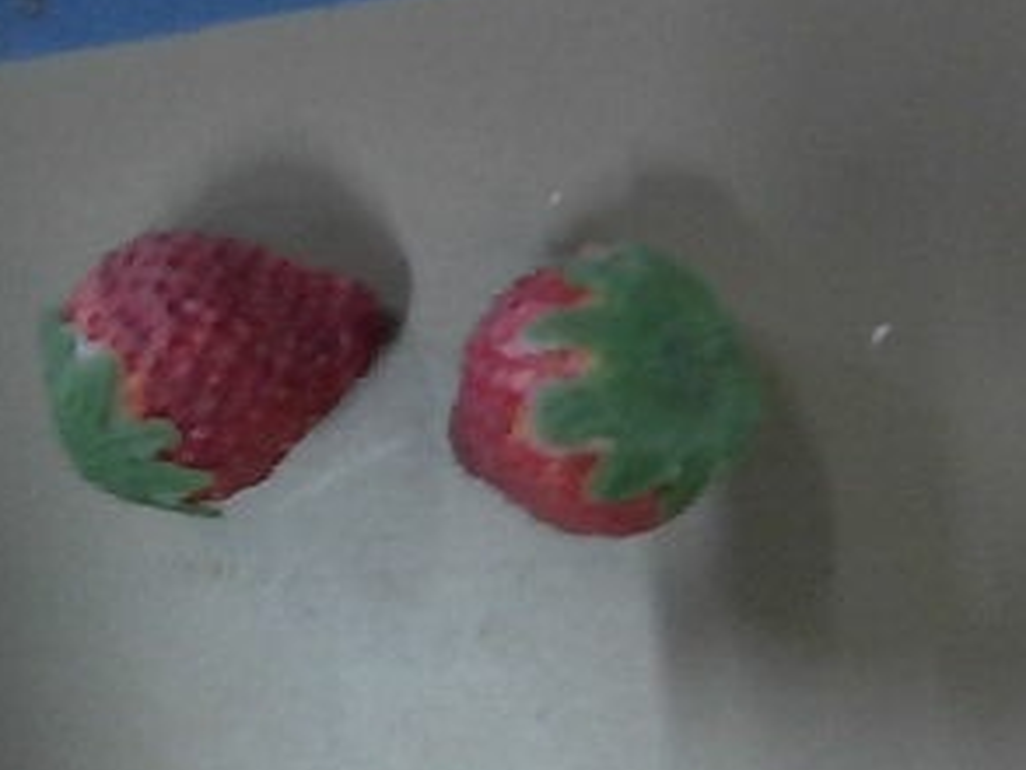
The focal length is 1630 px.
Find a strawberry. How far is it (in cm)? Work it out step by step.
Pixel: (607, 397)
Endpoints: (507, 494), (701, 284)
Apparent size = sqrt((701 - 507)^2 + (494 - 284)^2) = 286 px
Physical size ≈ 3.0 cm
Depth = focal length * physical size / apparent size = 1630 * 3.0 / 286 = 17.1 cm
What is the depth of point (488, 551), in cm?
20.3
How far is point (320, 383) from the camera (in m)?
0.187
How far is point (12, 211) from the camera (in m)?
0.208
